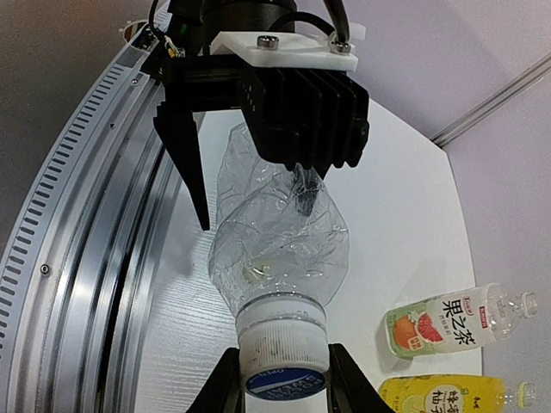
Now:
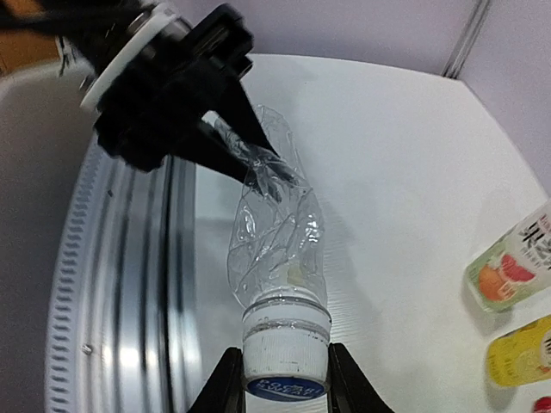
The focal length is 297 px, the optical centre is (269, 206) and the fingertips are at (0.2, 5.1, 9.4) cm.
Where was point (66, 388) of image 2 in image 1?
[11, 301]
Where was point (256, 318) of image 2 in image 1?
[268, 309]
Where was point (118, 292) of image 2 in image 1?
[90, 223]
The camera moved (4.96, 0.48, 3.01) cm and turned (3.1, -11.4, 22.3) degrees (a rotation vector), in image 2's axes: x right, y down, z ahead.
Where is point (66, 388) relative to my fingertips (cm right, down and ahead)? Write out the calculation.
In image 1: (11, 301)
Lens distortion: too large to triangulate
Depth by eye ≈ 20.8 cm
Right of the camera ≈ -20.2 cm
Down from the camera ≈ 18.1 cm
From the fingertips = (right, down, depth) - fingertips = (-20.2, 18.1, 20.8) - (0.2, 5.1, 9.4) = (-20.4, 13.0, 11.4) cm
Is that point where the fingertips would close? no
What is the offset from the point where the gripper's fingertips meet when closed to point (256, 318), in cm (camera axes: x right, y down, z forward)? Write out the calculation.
In image 1: (268, 309)
Lens distortion: small
Without the rotation = (268, 309) rotated by (-3.1, 11.4, -22.3) degrees = (372, 311)
Disparity in x = 372 - 256 = 116 px
Pixels from centre = 372 - 269 = 103 px
Depth = (focal length * move right - pixels from centre * move ahead) / disparity = (297 * 4.96 - 103 * 3.01) / 116 = (1473.12 - 310.03) / 116 = 1163.09 / 116 = 10.0 cm
Right of the camera ≈ -0.4 cm
Down from the camera ≈ 4.0 cm
From the fingertips = (right, down, depth) - fingertips = (-0.4, 4.0, 10.0) - (0.2, 5.1, 9.4) = (-0.6, -1.1, 0.6) cm
Is that point where the fingertips would close? maybe
